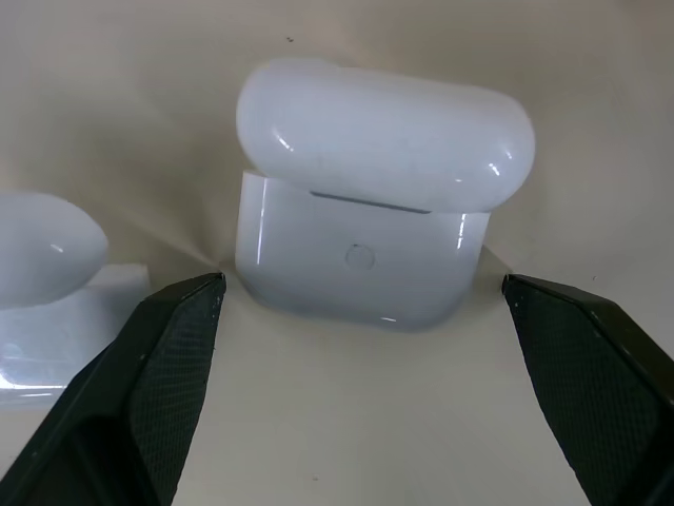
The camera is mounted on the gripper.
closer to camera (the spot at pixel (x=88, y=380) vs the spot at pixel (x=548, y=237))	the spot at pixel (x=88, y=380)
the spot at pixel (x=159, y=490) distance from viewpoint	64 millimeters
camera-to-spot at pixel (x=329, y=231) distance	93 millimeters
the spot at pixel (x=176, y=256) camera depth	112 millimeters
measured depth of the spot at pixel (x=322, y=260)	95 millimeters
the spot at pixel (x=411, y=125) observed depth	71 millimeters
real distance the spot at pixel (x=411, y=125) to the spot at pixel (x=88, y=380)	64 millimeters
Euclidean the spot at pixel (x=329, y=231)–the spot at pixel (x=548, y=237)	61 millimeters
